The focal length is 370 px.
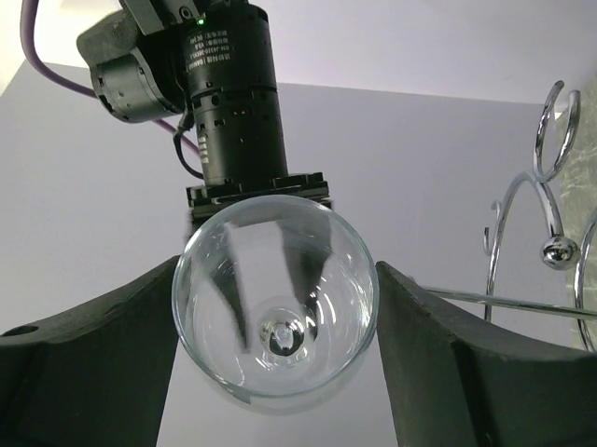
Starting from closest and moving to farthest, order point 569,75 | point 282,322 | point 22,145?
1. point 282,322
2. point 569,75
3. point 22,145

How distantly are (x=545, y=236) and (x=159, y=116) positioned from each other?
25.37 inches

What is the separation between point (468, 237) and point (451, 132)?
21.9 centimetres

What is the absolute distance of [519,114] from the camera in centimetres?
71.3

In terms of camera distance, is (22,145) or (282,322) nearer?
(282,322)

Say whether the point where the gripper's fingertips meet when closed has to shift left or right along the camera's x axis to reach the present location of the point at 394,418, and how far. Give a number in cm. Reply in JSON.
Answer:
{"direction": "right", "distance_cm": 3.7}

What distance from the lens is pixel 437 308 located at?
0.095m

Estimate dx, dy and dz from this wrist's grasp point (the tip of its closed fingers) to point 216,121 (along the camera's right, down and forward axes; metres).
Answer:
(-0.043, -0.081, 0.071)

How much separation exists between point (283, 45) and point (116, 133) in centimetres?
38.5

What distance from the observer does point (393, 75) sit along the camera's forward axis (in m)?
0.724

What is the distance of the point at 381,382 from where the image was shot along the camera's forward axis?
56.7 cm

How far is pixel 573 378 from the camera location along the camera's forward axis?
0.148 feet

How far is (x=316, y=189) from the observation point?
8.52 inches

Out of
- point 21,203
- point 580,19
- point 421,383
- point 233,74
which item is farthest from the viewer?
point 21,203

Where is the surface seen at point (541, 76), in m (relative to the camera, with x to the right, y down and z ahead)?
(0.442, -0.270, 0.654)

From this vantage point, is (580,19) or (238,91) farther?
(580,19)

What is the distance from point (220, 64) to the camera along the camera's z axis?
214mm

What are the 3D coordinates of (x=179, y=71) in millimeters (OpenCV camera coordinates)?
(-76, -100, 234)

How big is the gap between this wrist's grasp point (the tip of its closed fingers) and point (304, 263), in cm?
1.2

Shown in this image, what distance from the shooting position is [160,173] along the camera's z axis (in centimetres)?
71.1

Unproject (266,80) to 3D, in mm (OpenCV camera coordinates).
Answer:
(-19, -91, 227)

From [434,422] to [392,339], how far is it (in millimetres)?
36

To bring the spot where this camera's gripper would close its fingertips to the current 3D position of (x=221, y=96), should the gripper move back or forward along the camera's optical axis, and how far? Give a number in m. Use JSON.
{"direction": "forward", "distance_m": 0.067}

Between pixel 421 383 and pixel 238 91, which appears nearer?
pixel 421 383

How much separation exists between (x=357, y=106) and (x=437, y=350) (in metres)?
0.748

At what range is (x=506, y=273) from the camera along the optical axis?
1.986 ft

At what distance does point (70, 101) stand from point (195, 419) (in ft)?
2.310
